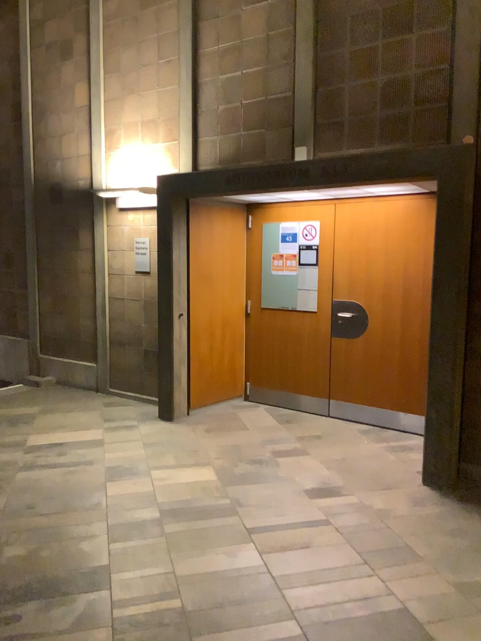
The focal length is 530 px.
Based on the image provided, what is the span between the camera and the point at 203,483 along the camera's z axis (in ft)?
11.6

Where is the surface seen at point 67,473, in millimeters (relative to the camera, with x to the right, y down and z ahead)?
(-1177, 1095, 3643)

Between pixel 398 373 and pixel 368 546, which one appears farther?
pixel 398 373

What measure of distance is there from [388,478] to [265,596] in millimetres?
1590

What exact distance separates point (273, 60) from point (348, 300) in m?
2.17

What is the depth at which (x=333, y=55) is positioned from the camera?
4098mm

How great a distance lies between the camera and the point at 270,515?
3.12 metres

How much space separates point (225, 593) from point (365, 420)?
9.01 ft

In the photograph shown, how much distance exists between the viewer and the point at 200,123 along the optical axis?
4867 millimetres

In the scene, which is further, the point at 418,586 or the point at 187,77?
the point at 187,77

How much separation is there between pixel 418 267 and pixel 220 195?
5.85ft

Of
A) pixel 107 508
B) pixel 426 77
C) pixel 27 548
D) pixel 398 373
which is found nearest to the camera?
pixel 27 548

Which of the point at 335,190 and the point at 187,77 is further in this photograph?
the point at 187,77

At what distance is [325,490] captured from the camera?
3.47m

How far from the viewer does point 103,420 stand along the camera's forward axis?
4.80 m

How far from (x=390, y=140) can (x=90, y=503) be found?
10.6 ft

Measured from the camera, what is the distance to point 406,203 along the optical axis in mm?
4578

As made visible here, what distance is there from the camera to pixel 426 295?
4488 mm

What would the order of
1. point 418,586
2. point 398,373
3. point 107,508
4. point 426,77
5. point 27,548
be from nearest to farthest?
point 418,586 → point 27,548 → point 107,508 → point 426,77 → point 398,373

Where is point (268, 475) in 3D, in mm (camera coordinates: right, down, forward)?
(198, 1128, 3693)

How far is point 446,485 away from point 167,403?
2.53m

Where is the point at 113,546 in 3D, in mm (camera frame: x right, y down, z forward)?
(-657, 1206, 2758)

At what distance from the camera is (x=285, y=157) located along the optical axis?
14.4ft
